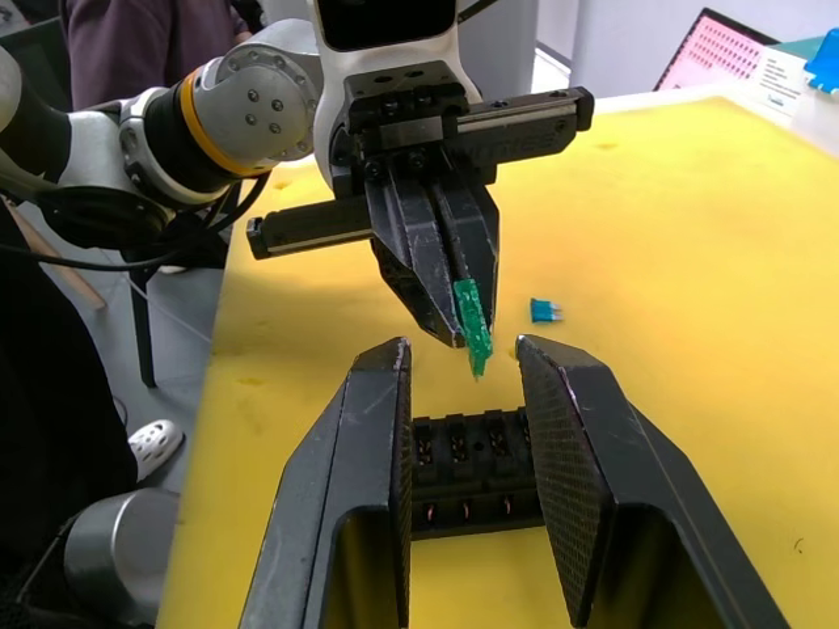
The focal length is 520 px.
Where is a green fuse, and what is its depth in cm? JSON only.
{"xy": [479, 341], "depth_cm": 9.9}
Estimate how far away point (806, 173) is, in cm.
42.5
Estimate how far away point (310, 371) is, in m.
0.301
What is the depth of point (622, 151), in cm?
47.9
